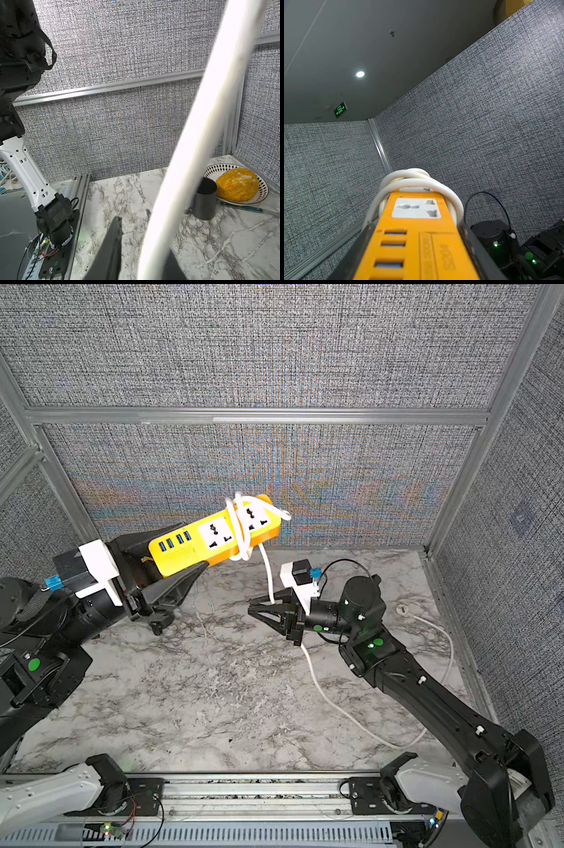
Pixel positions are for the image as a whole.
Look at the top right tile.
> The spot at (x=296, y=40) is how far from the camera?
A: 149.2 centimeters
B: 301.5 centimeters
A: 149.2 centimeters
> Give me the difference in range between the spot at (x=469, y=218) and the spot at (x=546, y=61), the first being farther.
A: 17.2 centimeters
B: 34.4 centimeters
A: 17.2 centimeters
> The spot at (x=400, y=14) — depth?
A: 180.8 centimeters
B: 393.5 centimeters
A: 180.8 centimeters
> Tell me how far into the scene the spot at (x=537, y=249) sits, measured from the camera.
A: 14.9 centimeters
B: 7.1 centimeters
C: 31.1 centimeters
C: 31.1 centimeters
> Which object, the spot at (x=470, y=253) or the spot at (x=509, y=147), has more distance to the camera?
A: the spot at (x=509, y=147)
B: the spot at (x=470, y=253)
A: the spot at (x=509, y=147)
